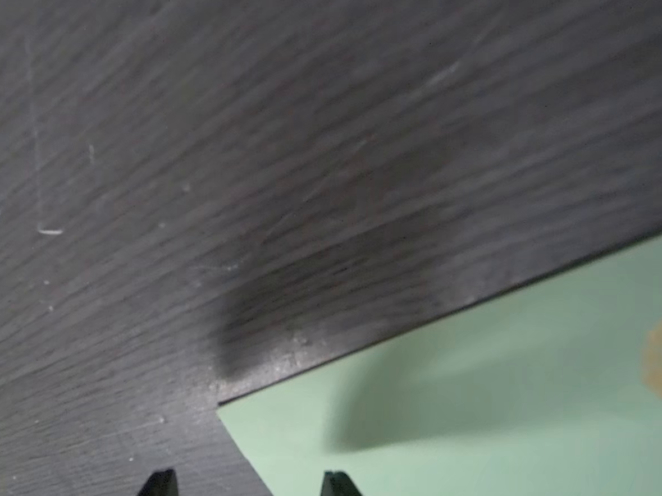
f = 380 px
[request] What is the distance between the camera and the surface at <253, 494>? Report lengths in centimetres. Round it. Leave out the unit.
[reply] 11
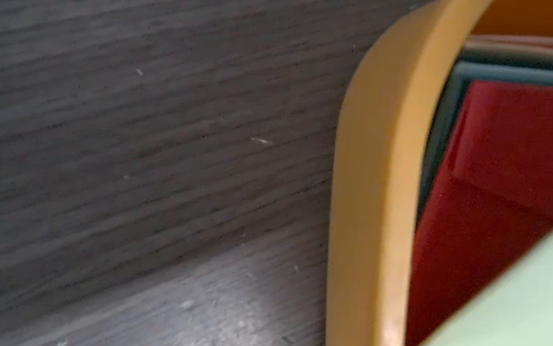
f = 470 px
[request] What is the distance between the camera and the surface at <304, 44>? Report lengths in centimetres. Round it. Leave out the unit.
[reply] 13
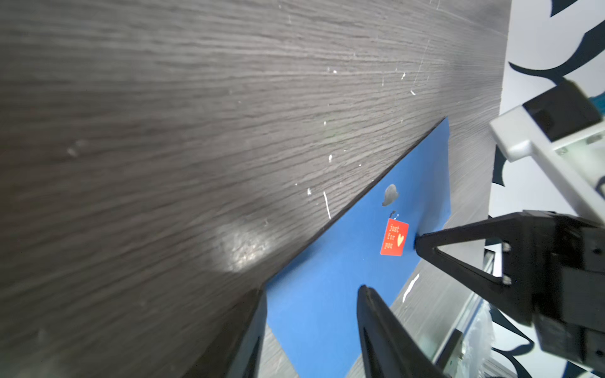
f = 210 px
[request] What is the distance between the camera and the surface at <118, 244>? Report lengths in centimetres. Round it. Leave out the unit.
[reply] 6
